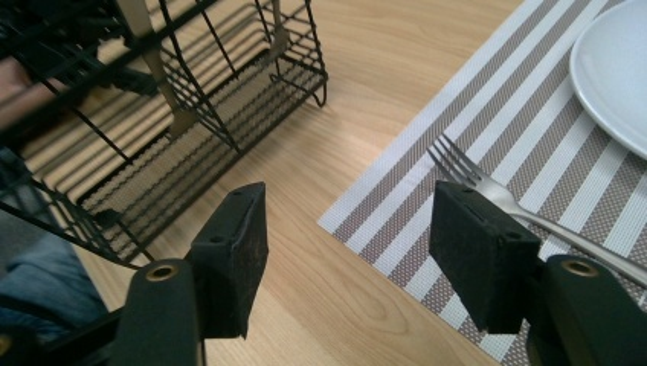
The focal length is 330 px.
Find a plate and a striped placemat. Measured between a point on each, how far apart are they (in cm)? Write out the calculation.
Plate: pixel (608, 60), depth ≈ 23.7 cm
Striped placemat: pixel (505, 109), depth ≈ 24.3 cm
Gap in the image plane ≈ 7.8 cm
Depth gap = 24.3 - 23.7 = 0.6 cm
Total distance = sqrt(gap in the image plane^2 + depth gap^2) = sqrt(7.8^2 + 0.6^2) = 7.8 cm
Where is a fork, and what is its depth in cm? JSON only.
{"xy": [460, 170], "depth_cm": 22.0}
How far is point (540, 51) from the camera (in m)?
0.268
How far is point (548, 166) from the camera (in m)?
0.211
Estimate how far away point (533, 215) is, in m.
0.191
